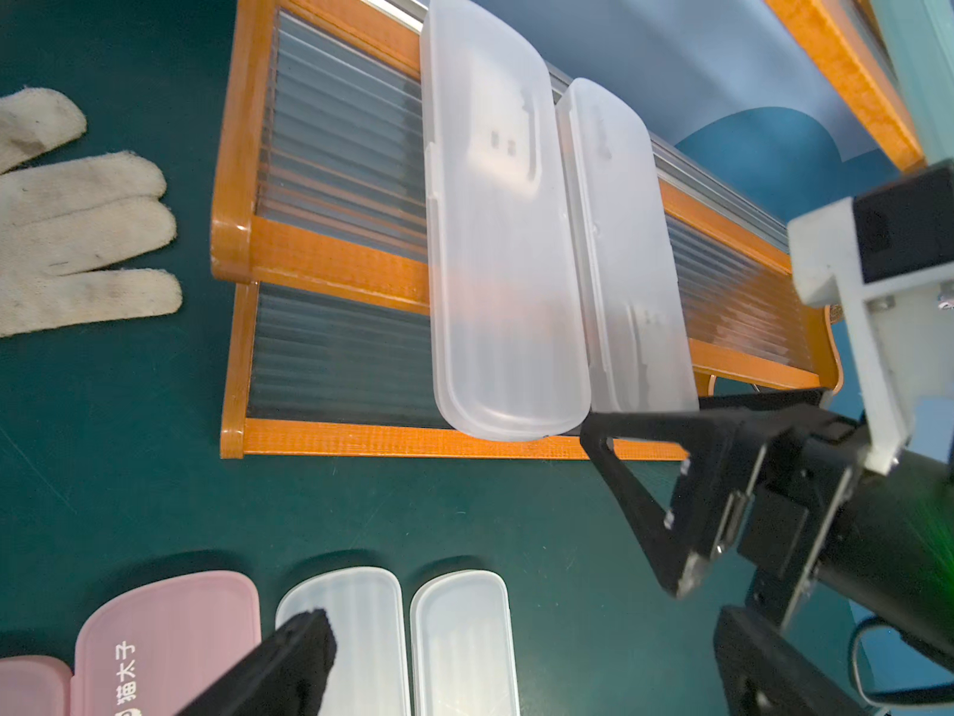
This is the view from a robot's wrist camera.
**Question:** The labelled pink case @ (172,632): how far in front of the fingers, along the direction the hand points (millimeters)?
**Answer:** about 69mm

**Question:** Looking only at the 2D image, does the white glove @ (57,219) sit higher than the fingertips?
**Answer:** yes

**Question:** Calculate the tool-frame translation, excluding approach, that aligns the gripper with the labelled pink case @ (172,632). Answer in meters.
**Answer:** left 0.182m, down 0.109m

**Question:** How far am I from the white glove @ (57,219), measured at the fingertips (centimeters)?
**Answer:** about 32.1cm

